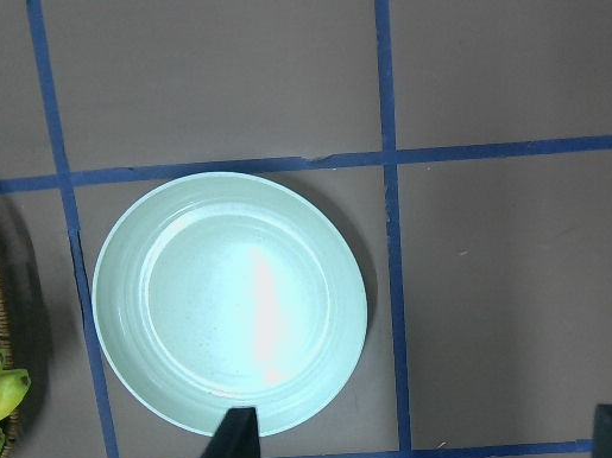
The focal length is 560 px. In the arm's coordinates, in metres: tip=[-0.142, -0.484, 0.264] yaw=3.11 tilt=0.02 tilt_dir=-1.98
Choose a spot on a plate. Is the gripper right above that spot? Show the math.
Plate: at (228, 290)
Where the gripper would land: (405, 268)
Gap right in the picture ≈ -0.134 m
Gap up in the picture ≈ -0.013 m
Picture right, in the arm's axes = (cos(yaw), sin(yaw)) = (cos(3.11), sin(3.11)) = (-1.000, 0.032)
Picture up, in the arm's axes = (-sin(yaw), cos(yaw)) = (-0.032, -1.000)
Move = gap right × picture right + gap up × picture up = -0.134 × (-1.000, 0.032) + (-0.013) × (-0.032, -1.000) = (0.134, 0.009) m
Target = tip + move = (-0.142, -0.484) + (0.134, 0.009) = (-0.008, -0.475) m
Length of the move = √(0.134² + 0.009²) = 0.134 m
Lined up (within 0.02 m)? 0.134 ≥ 0.02, so no
